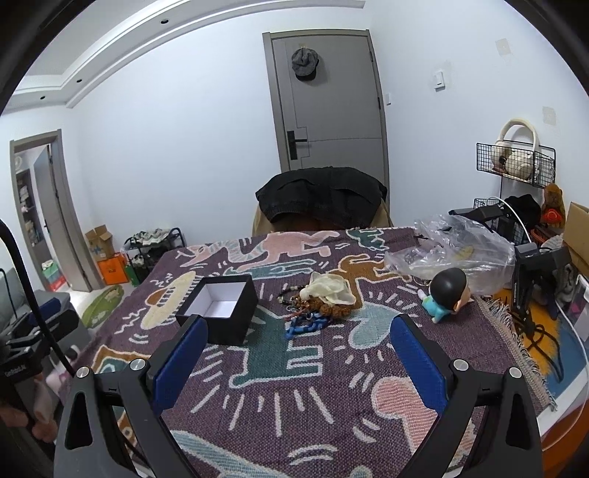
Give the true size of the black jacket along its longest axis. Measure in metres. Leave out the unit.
0.47
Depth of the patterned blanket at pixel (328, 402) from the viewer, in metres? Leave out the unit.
0.22
